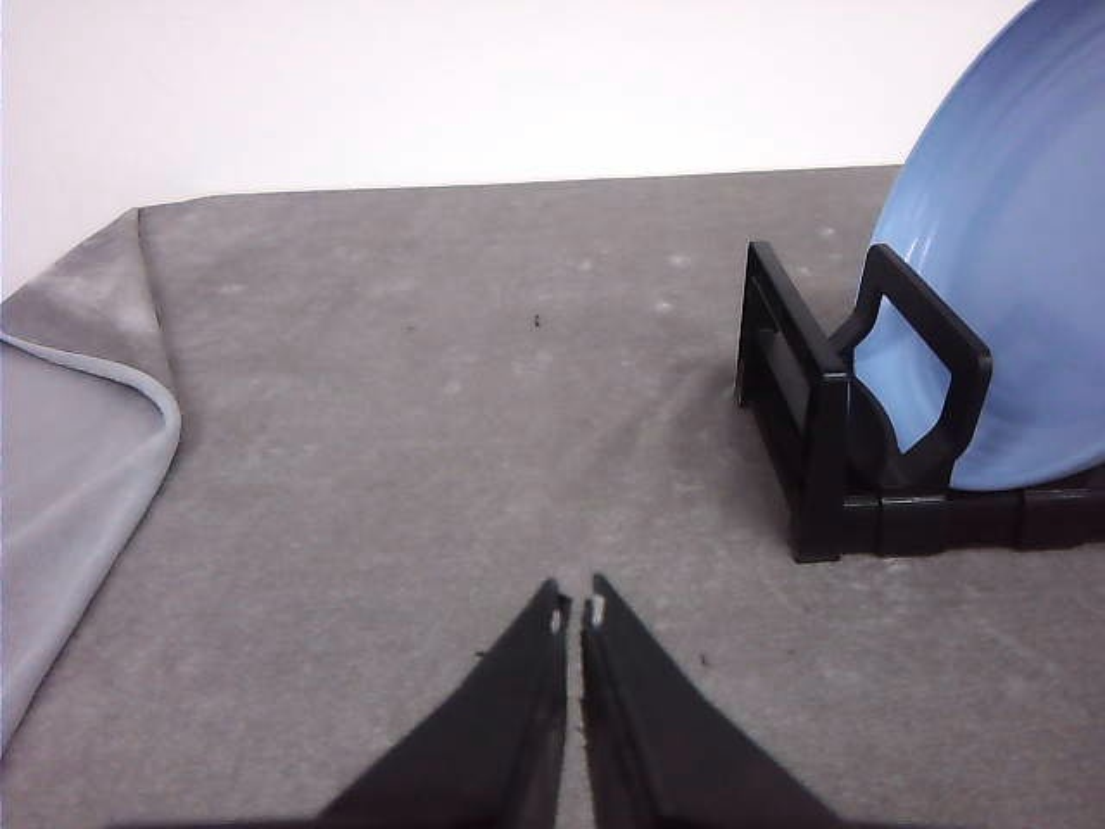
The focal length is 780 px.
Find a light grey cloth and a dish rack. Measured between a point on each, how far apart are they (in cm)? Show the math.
Light grey cloth: pixel (408, 448), depth ≈ 36.6 cm
Dish rack: pixel (860, 496), depth ≈ 28.6 cm
Gap in the image plane ≈ 18.2 cm
Depth gap = 36.6 − 28.6 = 8.0 cm
Distance = √(gap in the image plane² + depth gap²) = √(18.2² + 8.0²) = 19.9 cm
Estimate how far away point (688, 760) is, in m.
0.08
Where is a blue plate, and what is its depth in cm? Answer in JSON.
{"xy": [995, 206], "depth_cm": 33.9}
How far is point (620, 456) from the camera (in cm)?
35.2
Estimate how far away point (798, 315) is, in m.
0.29
